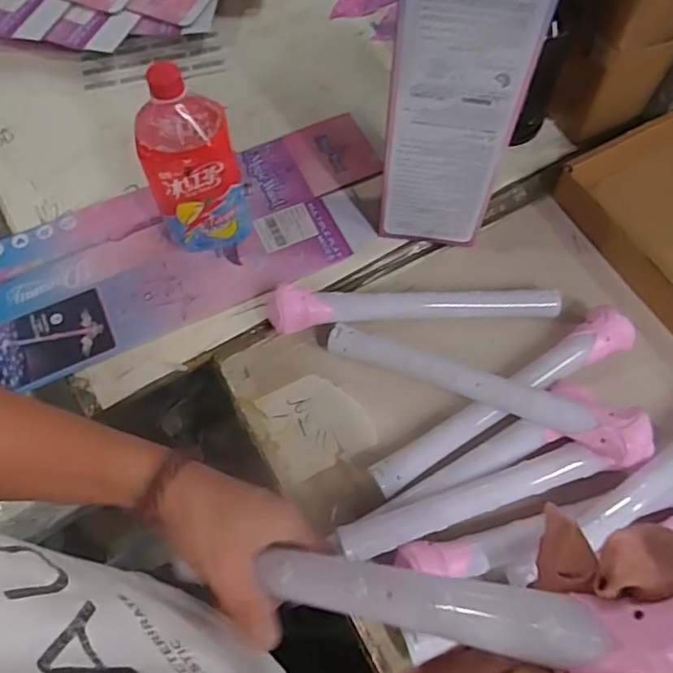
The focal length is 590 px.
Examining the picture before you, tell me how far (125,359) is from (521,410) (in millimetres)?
407

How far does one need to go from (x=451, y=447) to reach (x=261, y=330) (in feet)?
0.776

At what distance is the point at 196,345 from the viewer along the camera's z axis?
64.0 cm

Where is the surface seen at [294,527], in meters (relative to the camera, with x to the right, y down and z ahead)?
(-0.026, 0.118, 0.369)

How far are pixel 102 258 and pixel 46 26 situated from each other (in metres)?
0.378

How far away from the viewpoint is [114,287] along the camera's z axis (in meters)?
0.672

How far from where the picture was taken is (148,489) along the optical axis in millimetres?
354

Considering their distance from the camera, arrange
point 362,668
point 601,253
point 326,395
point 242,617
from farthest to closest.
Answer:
point 362,668 → point 601,253 → point 326,395 → point 242,617

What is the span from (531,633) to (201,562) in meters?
0.180

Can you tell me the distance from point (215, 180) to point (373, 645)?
455mm

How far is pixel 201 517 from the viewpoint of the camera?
1.143 feet

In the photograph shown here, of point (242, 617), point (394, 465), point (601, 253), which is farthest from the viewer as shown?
point (601, 253)

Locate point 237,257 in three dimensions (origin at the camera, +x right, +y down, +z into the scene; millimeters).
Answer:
(-113, -91, 683)

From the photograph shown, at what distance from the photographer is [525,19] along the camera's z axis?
43.2 centimetres

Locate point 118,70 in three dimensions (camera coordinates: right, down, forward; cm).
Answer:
(-30.4, -37.0, 82.7)

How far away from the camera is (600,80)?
0.669 m

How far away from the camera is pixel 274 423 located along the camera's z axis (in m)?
0.606

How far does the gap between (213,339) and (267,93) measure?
367 mm

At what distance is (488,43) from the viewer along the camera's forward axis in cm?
45.3

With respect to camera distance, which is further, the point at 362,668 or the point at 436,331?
the point at 362,668

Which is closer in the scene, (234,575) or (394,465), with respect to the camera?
(234,575)

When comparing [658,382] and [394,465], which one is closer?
[394,465]

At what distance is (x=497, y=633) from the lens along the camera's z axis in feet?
0.923
